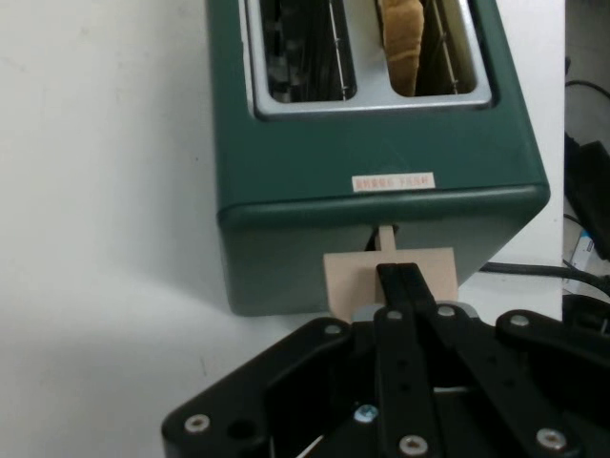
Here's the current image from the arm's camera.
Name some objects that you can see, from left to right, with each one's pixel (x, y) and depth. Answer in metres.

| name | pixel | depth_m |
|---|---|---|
| green toaster | [316, 150] | 0.211 |
| bread slice | [402, 20] | 0.223 |
| black cable | [559, 271] | 0.367 |

